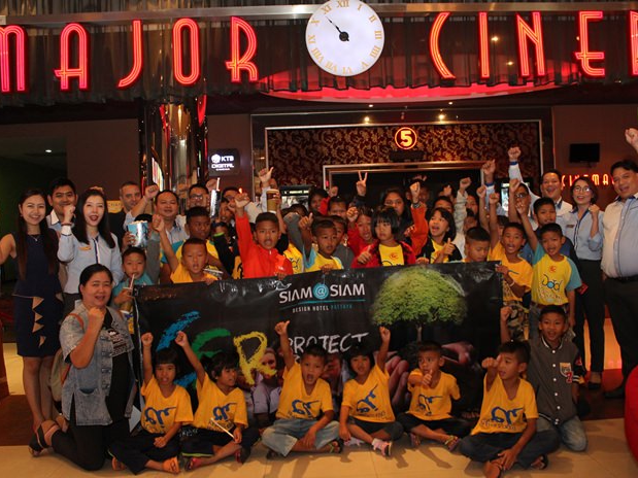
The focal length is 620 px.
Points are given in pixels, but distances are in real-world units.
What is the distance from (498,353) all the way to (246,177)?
294 inches

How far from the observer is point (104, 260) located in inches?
165

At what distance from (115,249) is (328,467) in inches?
81.1

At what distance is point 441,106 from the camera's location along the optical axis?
1064cm

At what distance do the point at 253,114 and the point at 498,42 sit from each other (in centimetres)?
513

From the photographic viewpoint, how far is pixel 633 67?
21.2 feet

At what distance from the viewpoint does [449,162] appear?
10.9 metres

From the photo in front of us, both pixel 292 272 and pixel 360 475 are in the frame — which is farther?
pixel 292 272

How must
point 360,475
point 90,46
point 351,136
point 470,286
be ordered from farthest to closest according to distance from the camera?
point 351,136, point 90,46, point 470,286, point 360,475

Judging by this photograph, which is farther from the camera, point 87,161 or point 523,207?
point 87,161

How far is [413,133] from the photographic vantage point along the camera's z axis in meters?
10.9

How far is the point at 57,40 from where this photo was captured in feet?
20.8

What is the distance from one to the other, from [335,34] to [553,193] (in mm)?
2624

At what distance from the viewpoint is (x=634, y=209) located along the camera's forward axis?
4346 mm

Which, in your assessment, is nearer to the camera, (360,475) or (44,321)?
(360,475)

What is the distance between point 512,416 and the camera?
3.53m

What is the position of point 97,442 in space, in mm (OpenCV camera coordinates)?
(-1317, 1209, 3683)

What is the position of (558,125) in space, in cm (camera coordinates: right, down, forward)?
(426, -203, 1101)

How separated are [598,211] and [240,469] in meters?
3.24

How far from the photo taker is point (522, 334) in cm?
426

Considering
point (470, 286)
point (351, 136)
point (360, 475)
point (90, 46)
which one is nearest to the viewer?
point (360, 475)

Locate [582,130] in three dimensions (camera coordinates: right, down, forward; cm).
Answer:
(471, -194, 1104)

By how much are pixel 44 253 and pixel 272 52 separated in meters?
3.30
